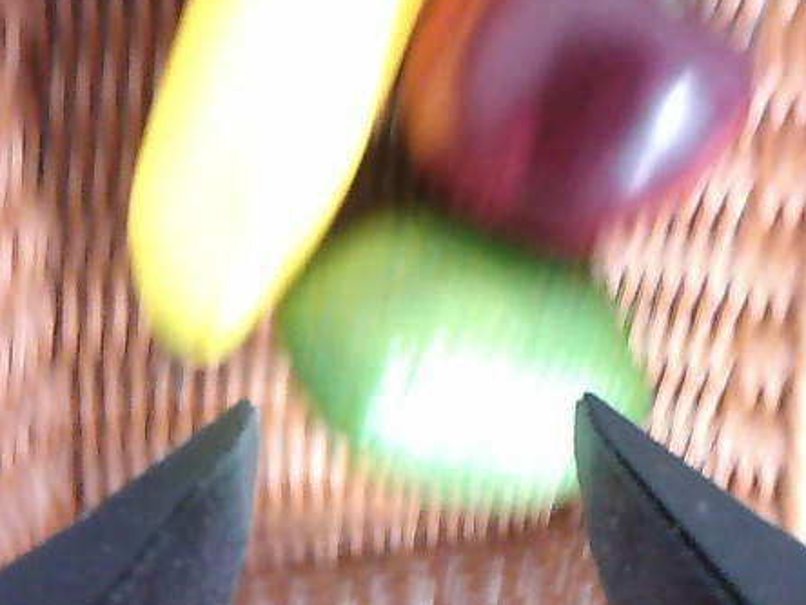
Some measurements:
planar gripper move to the dark reddish-purple fruit (millimeters; use signs: + is right and down) = [28, -43]
pre-approach gripper alignment for the banana (millimeters; positive means right and down) = [-22, -54]
the avocado lateral displacement from the fingertips (millimeters; positive means right) = 7
depth reading for the dark reddish-purple fruit (millimeters) = 141
